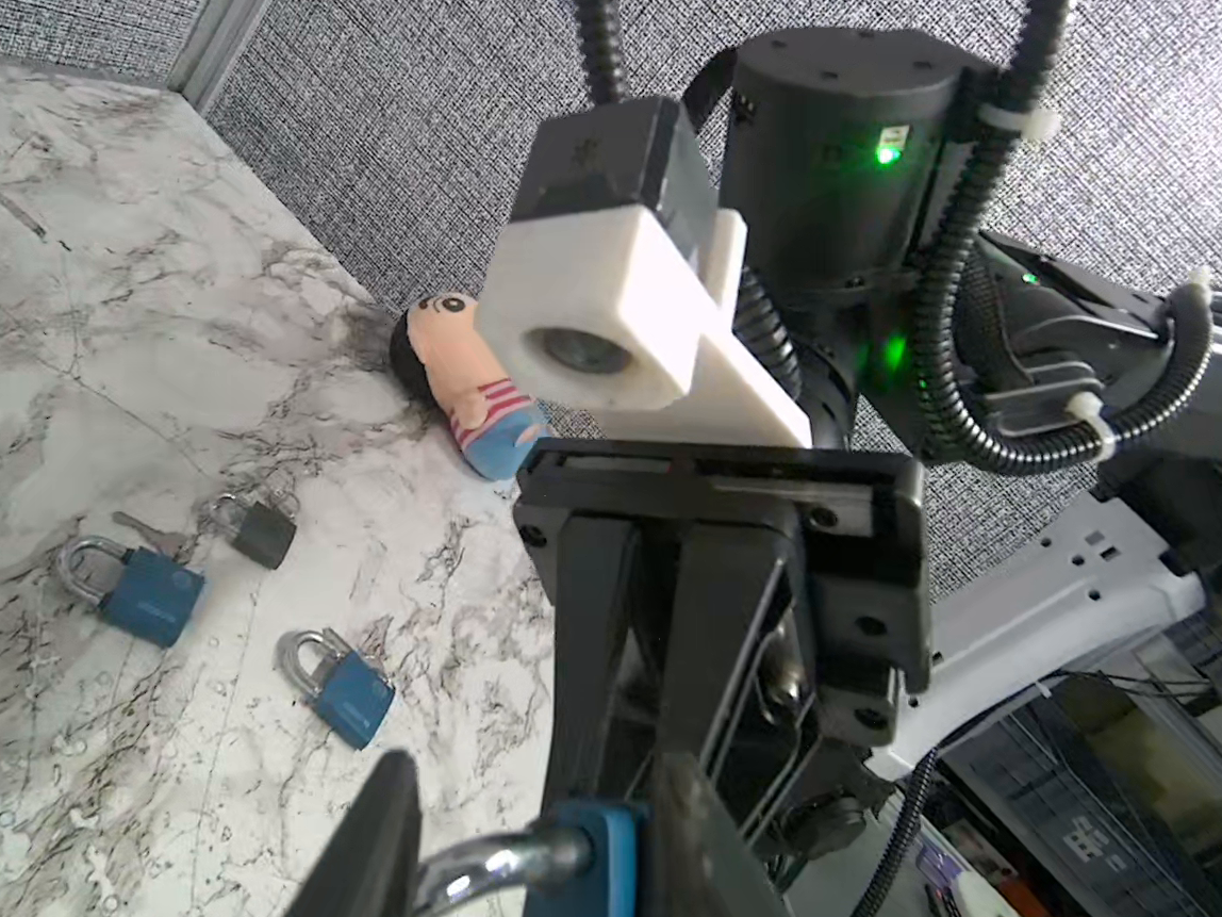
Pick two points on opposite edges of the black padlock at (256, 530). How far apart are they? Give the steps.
Real size ≈ 4.8 cm
Edges: (215, 505), (288, 549)
Apparent size = √((288 − 215)² + (549 − 505)²) = 85 px
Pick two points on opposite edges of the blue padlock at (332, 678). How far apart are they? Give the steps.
Real size ≈ 6.6 cm
Edges: (288, 633), (379, 725)
Apparent size = √((379 − 288)² + (725 − 633)²) = 129 px
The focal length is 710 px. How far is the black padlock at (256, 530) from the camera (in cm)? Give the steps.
Distance = focal length × real size / apparent size = 710 × 4.8 / 85 = 40.1 cm
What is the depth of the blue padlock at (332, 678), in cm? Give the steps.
Distance = focal length × real size / apparent size = 710 × 6.6 / 129 = 36.3 cm
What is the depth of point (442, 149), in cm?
74.7
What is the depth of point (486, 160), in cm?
73.9
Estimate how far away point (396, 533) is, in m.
0.509
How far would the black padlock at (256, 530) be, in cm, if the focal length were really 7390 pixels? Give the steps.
Distance = focal length × real size / apparent size = 7390 × 4.8 / 85 = 417.3 cm
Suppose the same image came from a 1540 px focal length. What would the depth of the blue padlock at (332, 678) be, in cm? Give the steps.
Distance = focal length × real size / apparent size = 1540 × 6.6 / 129 = 78.8 cm
